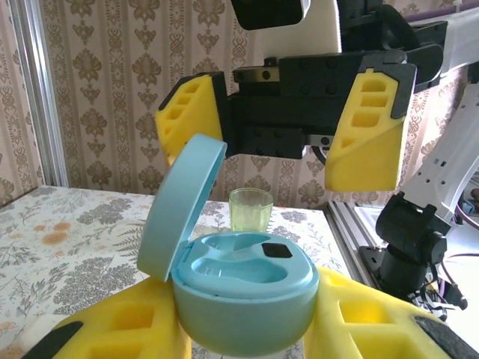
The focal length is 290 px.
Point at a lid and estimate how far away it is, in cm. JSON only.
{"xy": [183, 192], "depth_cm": 7.4}
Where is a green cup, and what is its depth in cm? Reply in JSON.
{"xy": [253, 202], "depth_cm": 57.1}
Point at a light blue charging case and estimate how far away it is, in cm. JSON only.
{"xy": [245, 286], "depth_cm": 7.5}
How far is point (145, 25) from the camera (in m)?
0.639
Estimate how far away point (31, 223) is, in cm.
56.8
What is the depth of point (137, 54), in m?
0.662
